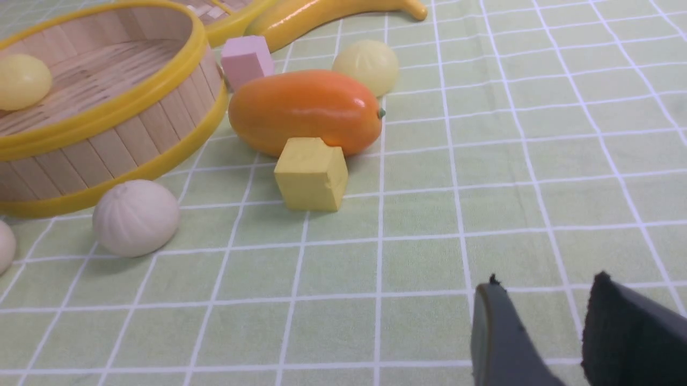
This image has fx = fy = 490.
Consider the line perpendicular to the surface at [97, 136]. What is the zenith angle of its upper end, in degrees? 88 deg.
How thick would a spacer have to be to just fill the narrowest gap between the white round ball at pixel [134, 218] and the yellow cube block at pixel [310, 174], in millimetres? 67 mm.
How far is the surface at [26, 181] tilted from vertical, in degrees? 1 deg.
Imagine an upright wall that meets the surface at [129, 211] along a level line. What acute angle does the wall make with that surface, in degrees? 54 deg.
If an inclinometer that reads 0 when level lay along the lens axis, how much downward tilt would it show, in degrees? 42 deg.
